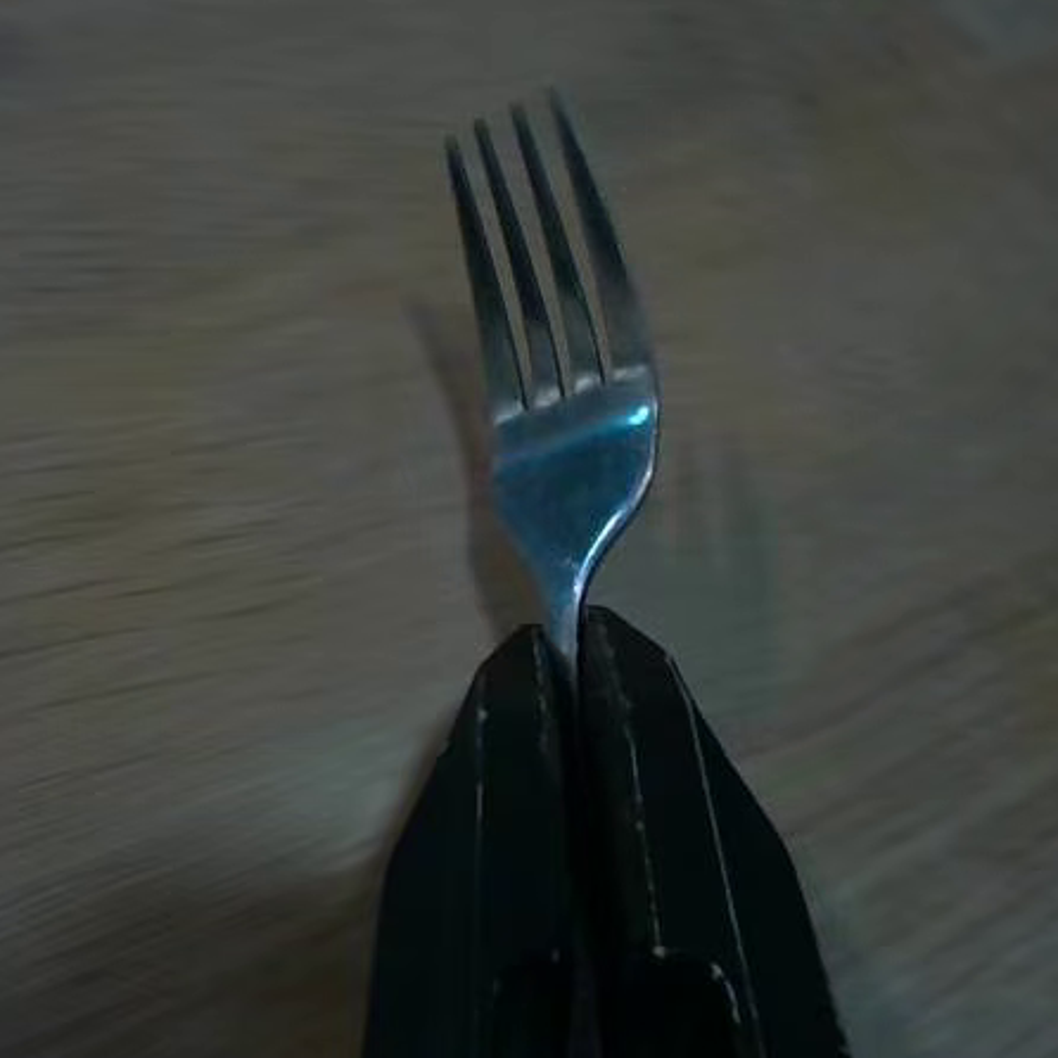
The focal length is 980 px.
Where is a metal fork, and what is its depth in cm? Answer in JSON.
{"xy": [577, 435], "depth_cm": 11.0}
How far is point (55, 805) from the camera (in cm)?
10.8
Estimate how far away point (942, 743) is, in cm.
12.9
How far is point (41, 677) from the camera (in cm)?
11.4
